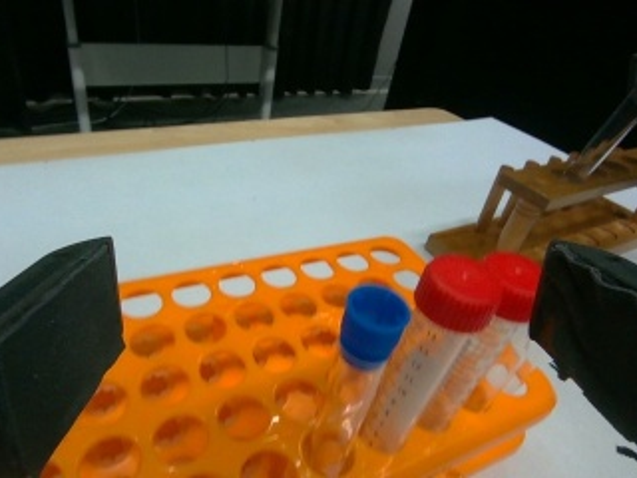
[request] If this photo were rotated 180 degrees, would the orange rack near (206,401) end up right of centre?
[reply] yes
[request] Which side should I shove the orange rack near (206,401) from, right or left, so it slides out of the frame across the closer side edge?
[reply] right
